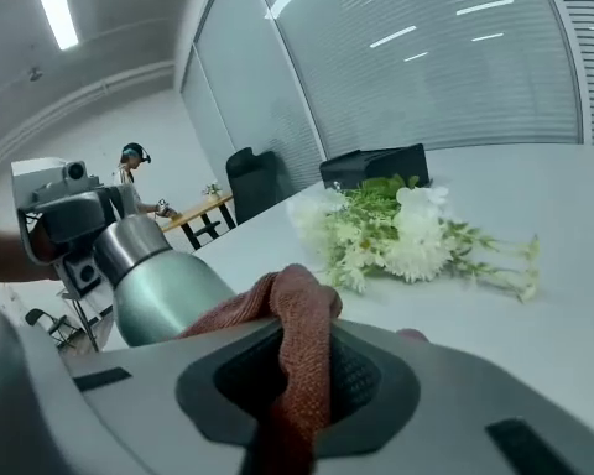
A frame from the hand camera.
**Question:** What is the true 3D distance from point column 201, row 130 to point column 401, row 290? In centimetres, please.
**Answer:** Best guess: 282.6 centimetres.

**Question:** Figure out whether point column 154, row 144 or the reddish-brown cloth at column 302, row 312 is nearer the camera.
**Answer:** Closer: the reddish-brown cloth at column 302, row 312

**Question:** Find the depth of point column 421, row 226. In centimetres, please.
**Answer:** Looks like 13.8 centimetres.

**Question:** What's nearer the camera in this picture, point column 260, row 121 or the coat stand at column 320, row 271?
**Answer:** No coat stand in view, so I can't say.

